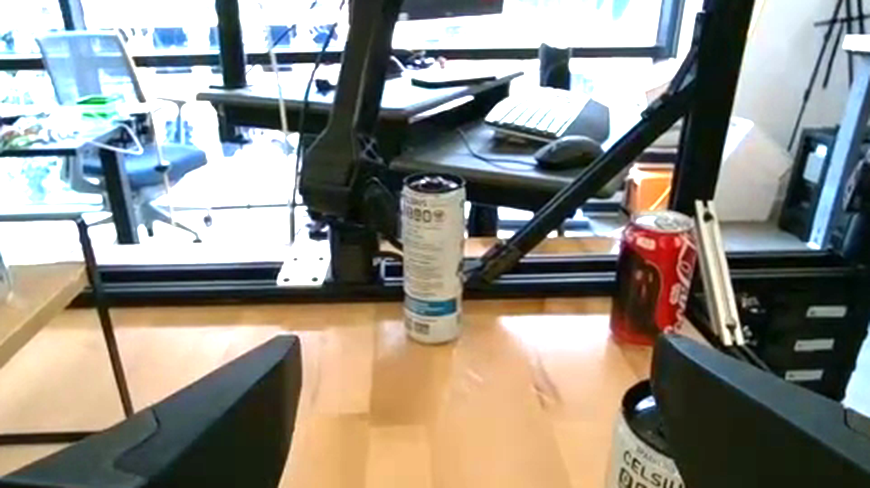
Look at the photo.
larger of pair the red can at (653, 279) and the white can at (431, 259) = white can
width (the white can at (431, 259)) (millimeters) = 55
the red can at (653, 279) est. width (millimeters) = 62
